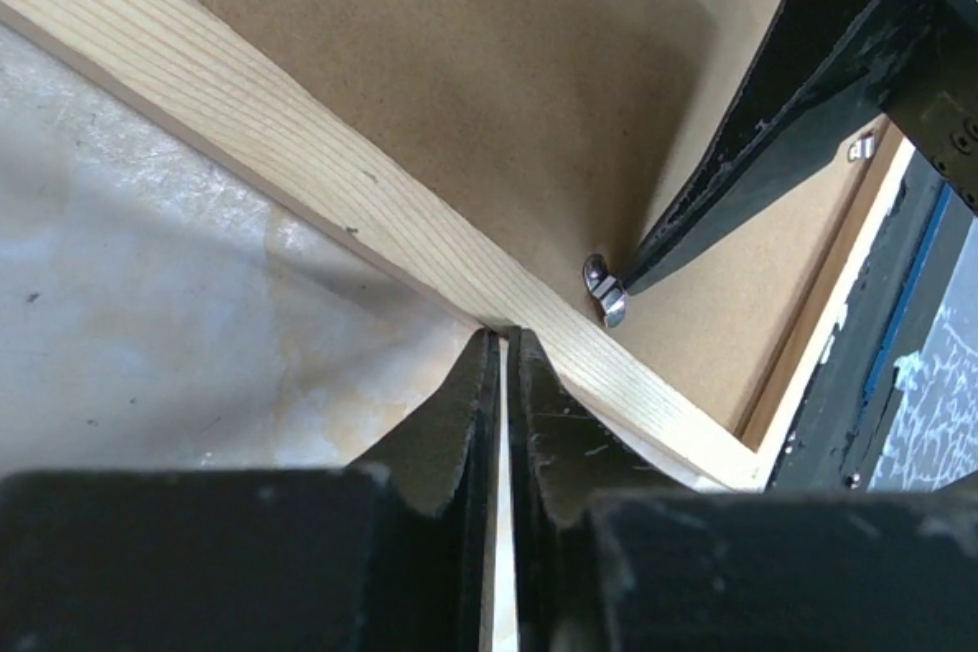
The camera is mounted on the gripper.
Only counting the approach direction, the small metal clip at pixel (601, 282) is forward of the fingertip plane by 1.1 inches.
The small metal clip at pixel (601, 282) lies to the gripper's right.
